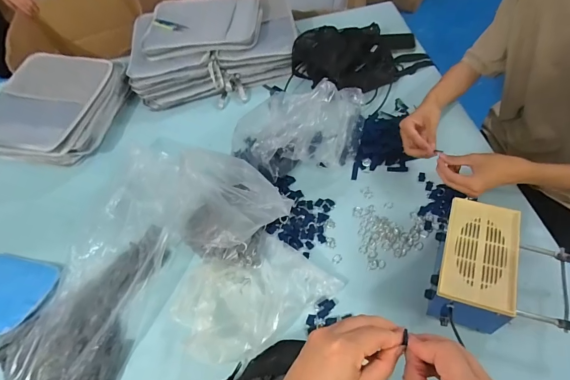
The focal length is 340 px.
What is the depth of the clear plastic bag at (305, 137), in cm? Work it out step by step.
Opposite edges: (231, 150), (362, 116)
True size ≈ 31.0 cm
Size in pixels = √((362 − 231)² + (150 − 116)²) = 135 px
Distance from the camera = focal length × true size / size in pixels = 340 × 31.0 / 135 = 78.1 cm
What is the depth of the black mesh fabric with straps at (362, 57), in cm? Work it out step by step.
Opposite edges: (291, 64), (430, 57)
True size ≈ 37.3 cm
Size in pixels = √((430 − 291)² + (64 − 57)²) = 139 px
Distance from the camera = focal length × true size / size in pixels = 340 × 37.3 / 139 = 91.2 cm
